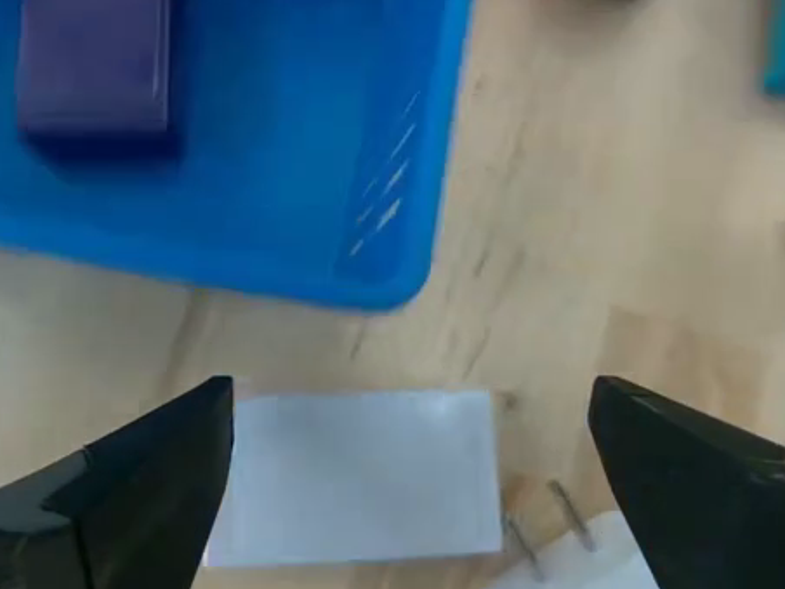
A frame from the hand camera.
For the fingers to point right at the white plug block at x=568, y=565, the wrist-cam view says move down.
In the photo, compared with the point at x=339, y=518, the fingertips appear higher.
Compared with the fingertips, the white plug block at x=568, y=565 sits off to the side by 3.4 centimetres right.
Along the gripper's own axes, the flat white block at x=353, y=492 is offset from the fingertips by 1.3 centimetres left, 3.2 centimetres down and 1.2 centimetres forward.
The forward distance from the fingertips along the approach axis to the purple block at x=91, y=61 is 4.3 centimetres.
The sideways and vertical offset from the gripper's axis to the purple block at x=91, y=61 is 7.4 centimetres left and 6.3 centimetres up.
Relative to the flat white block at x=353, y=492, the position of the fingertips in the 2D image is higher.
